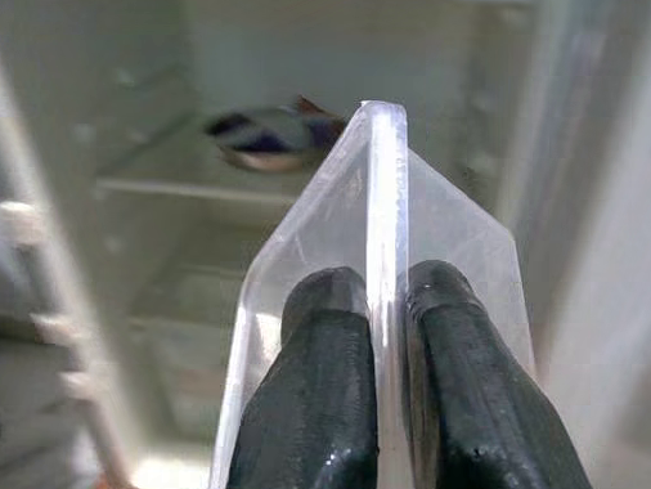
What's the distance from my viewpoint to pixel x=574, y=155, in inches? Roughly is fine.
Approximately 13 in
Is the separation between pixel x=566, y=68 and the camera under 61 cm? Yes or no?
Yes
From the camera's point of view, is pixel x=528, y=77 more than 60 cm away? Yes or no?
No
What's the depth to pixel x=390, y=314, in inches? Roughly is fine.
Approximately 3 in
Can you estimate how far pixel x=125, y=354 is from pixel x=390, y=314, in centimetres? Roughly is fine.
Approximately 59 cm
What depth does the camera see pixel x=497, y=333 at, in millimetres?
Approximately 72 mm
